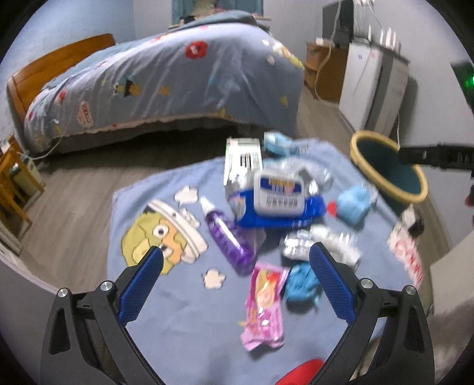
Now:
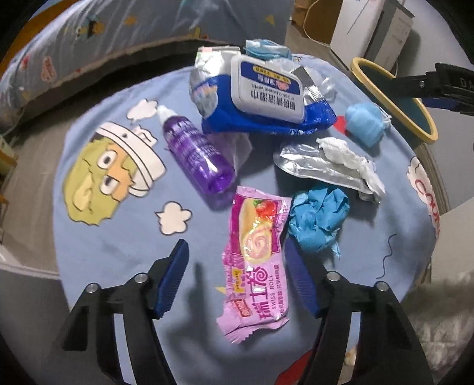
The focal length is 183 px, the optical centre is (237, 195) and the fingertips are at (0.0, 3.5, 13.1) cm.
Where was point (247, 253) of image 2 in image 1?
[260, 301]
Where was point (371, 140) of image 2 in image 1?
[355, 220]
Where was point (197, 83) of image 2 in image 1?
[231, 193]
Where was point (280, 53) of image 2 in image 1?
[290, 150]
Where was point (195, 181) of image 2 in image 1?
[229, 258]
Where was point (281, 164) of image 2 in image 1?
[283, 249]
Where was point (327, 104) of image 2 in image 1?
[321, 198]
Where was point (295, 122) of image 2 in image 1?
[296, 216]
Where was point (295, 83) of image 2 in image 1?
[298, 185]
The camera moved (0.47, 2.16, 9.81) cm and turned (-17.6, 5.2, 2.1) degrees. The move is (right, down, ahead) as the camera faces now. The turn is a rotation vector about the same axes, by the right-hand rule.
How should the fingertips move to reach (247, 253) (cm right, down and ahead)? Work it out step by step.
In image 1: (260, 301)
Lens distortion: too large to triangulate
Estimated depth ≈ 12.4 cm
Right of the camera = (x − centre x) × depth ÷ focal length = (247 − 237) × 12.4 ÷ 183 = 0.7 cm
Down from the camera = (y − centre y) × depth ÷ focal length = (253 − 195) × 12.4 ÷ 183 = 3.9 cm
Offset = (right, down, depth) − fingertips = (0.7, 3.9, 12.4) − (0.0, 3.5, 13.1) = (0.7, 0.4, -0.7) cm
If I closed now, would that point be between the fingertips? yes
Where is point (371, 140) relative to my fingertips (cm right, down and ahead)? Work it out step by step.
In image 1: (355, 220)
Lens distortion: too large to triangulate
Estimated depth ≈ 17.2 cm
Right of the camera ≈ 16.5 cm
Down from the camera ≈ -6.8 cm
Offset = (right, down, depth) − fingertips = (16.5, -6.8, 17.2) − (0.0, 3.5, 13.1) = (16.5, -10.3, 4.1) cm
If I closed now, would that point be between the fingertips? no
